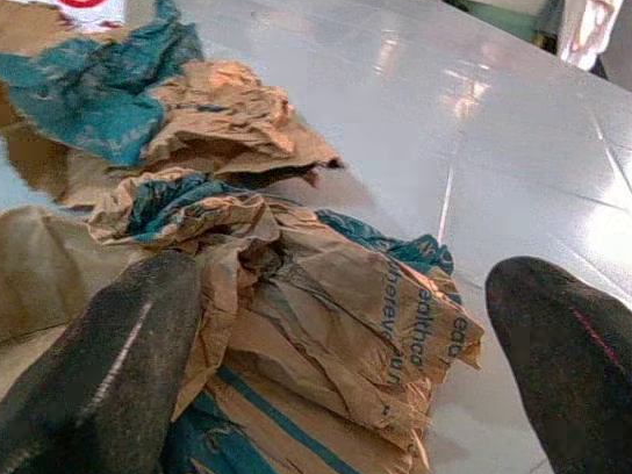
the spot at 381,102 depth (centimeters) = 28.9
the spot at 345,112 or the crumpled brown-and-teal paper bag near 318,313 nearer camera = crumpled brown-and-teal paper bag near 318,313
depth of the spot at 616,465 (centimeters) = 6.5
the spot at 445,429/the spot at 532,291 closer to camera = spot at 532,291
Euclidean the spot at 381,102–the crumpled brown-and-teal paper bag near 318,313 (centimeters) = 20.7
depth of the spot at 482,239 (centimeters) = 19.6
the spot at 199,329 distance from lens (centimeters) = 9.8
